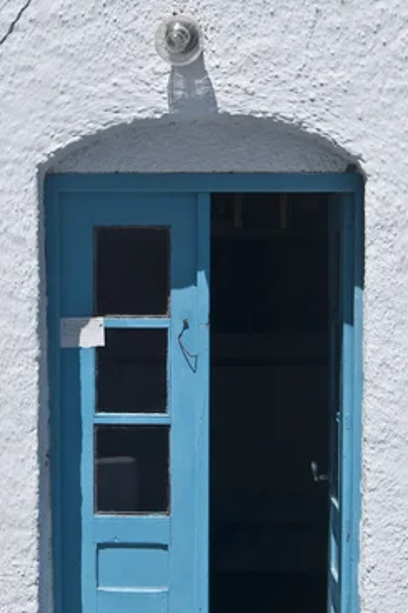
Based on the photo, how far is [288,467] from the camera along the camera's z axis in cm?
1065

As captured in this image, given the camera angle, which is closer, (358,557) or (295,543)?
(358,557)

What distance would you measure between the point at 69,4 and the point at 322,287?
6.52m

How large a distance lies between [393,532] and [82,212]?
65.1 inches

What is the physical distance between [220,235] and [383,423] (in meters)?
6.03

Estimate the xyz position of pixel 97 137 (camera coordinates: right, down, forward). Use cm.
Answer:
(-38, -61, 481)

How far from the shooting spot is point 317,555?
934 centimetres

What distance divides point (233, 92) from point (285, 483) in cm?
631

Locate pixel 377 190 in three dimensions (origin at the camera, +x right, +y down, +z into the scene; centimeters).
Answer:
(61, -41, 471)

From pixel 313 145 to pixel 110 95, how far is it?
0.76 meters

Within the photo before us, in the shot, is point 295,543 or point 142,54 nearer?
point 142,54

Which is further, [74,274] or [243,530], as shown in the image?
[243,530]

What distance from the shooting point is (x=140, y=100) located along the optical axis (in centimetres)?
475

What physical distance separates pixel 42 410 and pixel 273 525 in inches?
225

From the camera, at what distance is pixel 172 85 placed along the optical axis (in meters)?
4.74

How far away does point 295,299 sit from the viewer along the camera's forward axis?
36.5ft

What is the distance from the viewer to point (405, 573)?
187 inches

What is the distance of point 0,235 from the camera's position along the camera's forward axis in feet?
15.7

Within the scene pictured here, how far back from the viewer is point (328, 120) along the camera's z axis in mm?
4704

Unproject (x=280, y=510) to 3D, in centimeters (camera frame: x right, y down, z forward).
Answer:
(61, 162, 1051)

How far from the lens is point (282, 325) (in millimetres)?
11062
